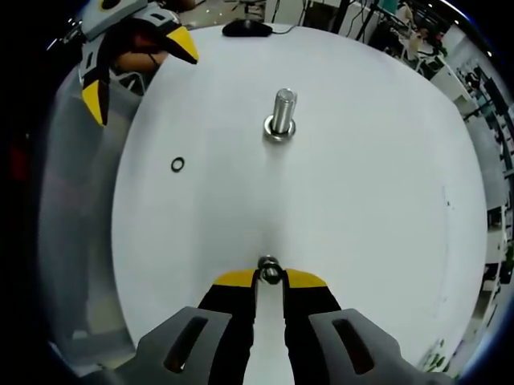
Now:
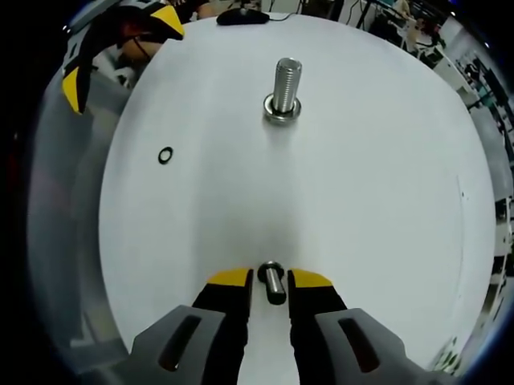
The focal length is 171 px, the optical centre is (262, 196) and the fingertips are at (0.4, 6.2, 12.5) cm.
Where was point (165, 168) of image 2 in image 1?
[177, 176]
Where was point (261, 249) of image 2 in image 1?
[258, 249]
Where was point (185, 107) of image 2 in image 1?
[194, 120]
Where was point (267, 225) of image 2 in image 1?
[264, 229]
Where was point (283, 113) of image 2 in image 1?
[279, 133]
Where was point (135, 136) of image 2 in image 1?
[147, 144]
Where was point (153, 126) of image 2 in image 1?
[164, 135]
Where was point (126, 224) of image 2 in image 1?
[138, 225]
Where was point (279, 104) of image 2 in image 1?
[277, 126]
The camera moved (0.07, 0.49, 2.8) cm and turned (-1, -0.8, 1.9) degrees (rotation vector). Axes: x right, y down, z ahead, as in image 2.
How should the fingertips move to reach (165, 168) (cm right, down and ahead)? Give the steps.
In image 1: (177, 176)
Lens distortion: too large to triangulate
Depth ~ 14.6 cm
Right of the camera ~ -9.4 cm
Down from the camera ~ -2.7 cm
Offset = (right, down, depth) - fingertips = (-9.4, -2.7, 14.6) - (0.4, 6.2, 12.5) = (-9.8, -8.9, 2.1) cm
Would the fingertips close on that exact spot? no
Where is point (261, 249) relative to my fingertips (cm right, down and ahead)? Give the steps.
In image 1: (258, 249)
Lens distortion: small
Corrected for the turn = (258, 249) rotated by (1, 0.8, -1.9) degrees = (262, 246)
Shift in y = 246 - 249 = -3 px, too small to triangulate
Depth ~ 13.3 cm
Right of the camera = (x - centre x) * depth / focal length = (261 - 262) * 13.3 / 171 = -0.1 cm
Down from the camera = (y - centre y) * depth / focal length = (249 - 196) * 13.3 / 171 = 4.1 cm
Offset = (right, down, depth) - fingertips = (-0.1, 4.1, 13.3) - (0.4, 6.2, 12.5) = (-0.5, -2.1, 0.8) cm
Would the fingertips close on that exact spot? no
